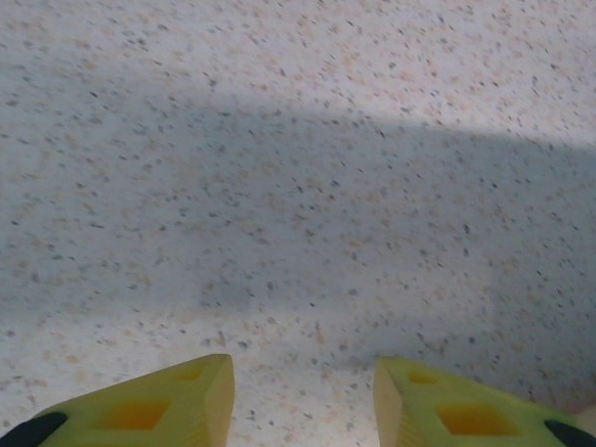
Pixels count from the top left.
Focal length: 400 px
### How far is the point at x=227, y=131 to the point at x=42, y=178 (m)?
0.078 m

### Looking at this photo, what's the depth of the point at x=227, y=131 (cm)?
The depth is 18.0 cm.

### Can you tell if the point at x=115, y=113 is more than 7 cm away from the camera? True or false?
True.

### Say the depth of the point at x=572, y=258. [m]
It's 0.200 m away.

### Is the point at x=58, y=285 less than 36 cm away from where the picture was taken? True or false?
True.

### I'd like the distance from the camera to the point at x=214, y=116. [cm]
That's 18.1 cm.

